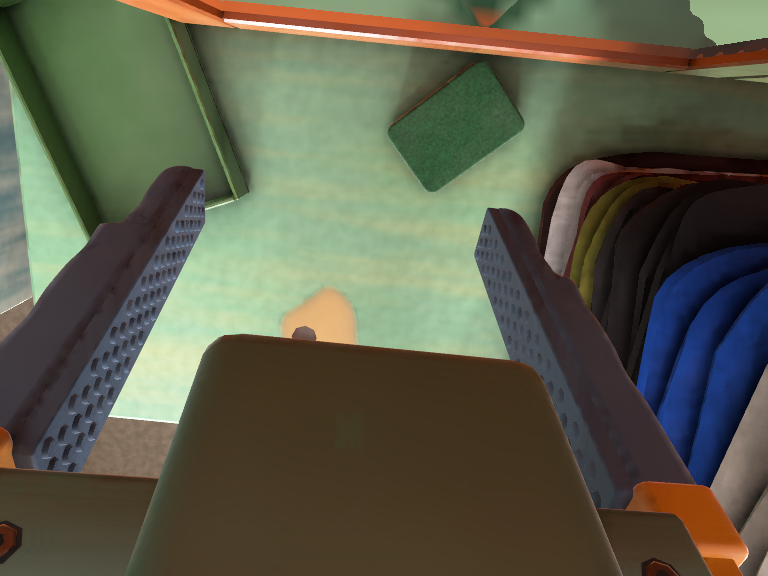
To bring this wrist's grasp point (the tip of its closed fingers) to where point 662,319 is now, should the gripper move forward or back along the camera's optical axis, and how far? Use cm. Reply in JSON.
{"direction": "forward", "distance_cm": 9.0}

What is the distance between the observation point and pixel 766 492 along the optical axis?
8.21 inches

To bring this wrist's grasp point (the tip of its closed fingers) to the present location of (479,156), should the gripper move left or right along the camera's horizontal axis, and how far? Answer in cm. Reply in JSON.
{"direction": "right", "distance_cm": 8.8}

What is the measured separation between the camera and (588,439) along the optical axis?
0.307ft

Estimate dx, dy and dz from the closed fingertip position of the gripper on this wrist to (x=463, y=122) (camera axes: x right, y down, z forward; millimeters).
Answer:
(74, -109, 280)

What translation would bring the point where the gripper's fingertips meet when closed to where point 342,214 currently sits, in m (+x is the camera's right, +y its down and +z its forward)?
(-0.026, -0.044, 0.339)

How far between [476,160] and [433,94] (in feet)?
0.203

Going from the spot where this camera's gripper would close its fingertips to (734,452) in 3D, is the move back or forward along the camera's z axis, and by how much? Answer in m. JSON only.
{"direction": "forward", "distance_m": 0.052}

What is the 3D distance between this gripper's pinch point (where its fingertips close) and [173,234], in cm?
5.3

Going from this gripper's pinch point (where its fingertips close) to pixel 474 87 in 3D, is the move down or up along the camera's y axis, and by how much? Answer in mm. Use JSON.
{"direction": "up", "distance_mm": 134}

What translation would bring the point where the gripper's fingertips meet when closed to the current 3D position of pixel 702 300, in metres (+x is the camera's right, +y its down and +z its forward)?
(0.152, 0.027, 0.083)

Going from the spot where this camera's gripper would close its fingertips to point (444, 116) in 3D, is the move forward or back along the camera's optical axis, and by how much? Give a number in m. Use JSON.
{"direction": "forward", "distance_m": 0.279}

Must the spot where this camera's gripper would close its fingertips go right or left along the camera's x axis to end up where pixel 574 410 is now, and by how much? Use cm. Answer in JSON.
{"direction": "right", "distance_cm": 4.5}

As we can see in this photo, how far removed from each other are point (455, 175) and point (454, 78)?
7.4 centimetres

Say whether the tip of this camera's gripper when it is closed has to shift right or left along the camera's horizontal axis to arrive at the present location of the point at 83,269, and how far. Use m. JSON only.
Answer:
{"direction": "left", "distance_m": 0.046}

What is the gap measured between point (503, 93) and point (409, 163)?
0.090 metres

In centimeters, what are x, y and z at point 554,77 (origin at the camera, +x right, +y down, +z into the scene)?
(14.0, -17.3, 46.4)

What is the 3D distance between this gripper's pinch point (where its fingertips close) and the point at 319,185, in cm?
34.1

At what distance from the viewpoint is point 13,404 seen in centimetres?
7.8

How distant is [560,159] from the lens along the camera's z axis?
0.485 m
